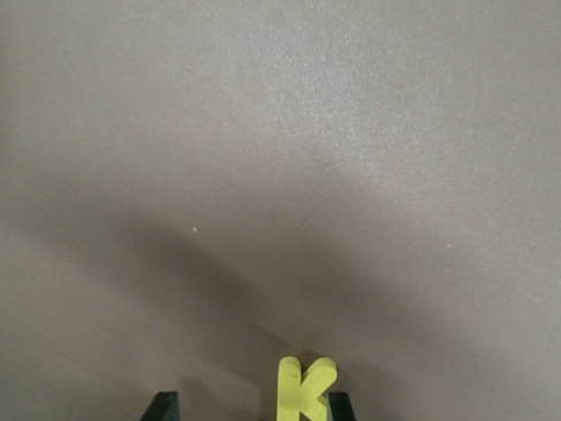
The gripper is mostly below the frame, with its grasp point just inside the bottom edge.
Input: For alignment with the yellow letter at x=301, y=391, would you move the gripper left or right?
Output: right
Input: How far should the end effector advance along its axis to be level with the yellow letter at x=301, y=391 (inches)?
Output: 0.2
